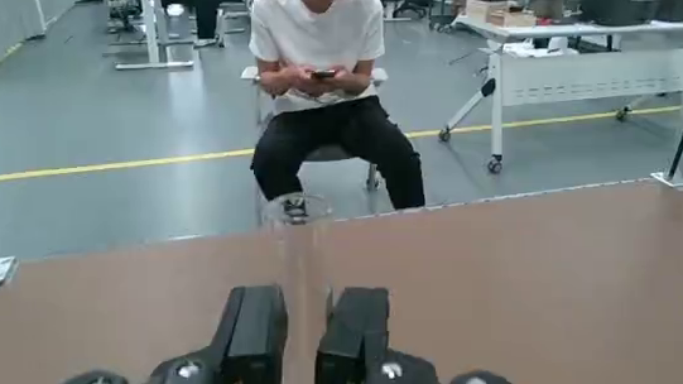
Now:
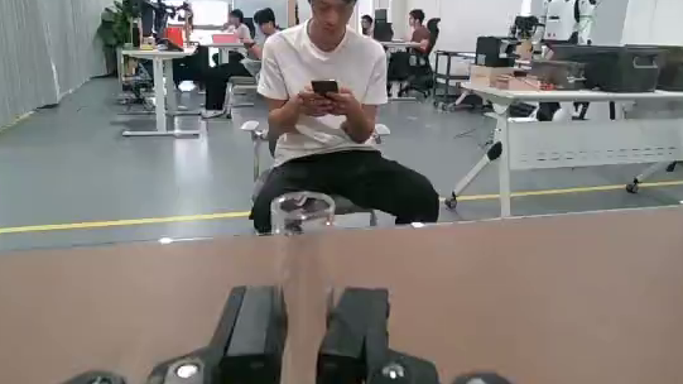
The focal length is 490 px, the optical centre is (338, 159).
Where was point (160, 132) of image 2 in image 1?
[154, 64]
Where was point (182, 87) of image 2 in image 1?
[171, 11]
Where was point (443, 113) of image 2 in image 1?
[439, 35]
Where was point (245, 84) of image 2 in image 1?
[236, 10]
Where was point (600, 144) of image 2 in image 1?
[592, 77]
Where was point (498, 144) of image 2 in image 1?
[491, 81]
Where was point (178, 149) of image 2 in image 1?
[173, 83]
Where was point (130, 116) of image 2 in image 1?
[121, 47]
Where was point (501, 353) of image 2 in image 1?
[479, 346]
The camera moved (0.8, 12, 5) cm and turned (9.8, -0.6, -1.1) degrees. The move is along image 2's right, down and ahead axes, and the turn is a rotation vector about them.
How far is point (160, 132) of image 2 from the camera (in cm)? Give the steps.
Same point in image 1: (154, 64)
Lens distortion: small
With the camera's turn undone = (154, 64) rotated by (-9.8, 0.6, 1.1) degrees = (164, 146)
Shift in y = 146 − 132 = 14 px
Pixels from centre = 146 − 159 = -13 px
Depth = (focal length × move down − pixels from centre × move ahead) / shift = (490 × 12 − (-13) × 5) / 14 = (5880 − (-65)) / 14 = 5945 / 14 = 424.6 cm
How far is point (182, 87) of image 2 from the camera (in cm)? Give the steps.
Same point in image 1: (171, 11)
Lens distortion: small
With the camera's turn undone = (171, 11) rotated by (-9.8, 0.6, 1.1) degrees = (185, 96)
Shift in y = 96 − 87 = 9 px, too small to triangulate
Depth ≈ 644.0 cm
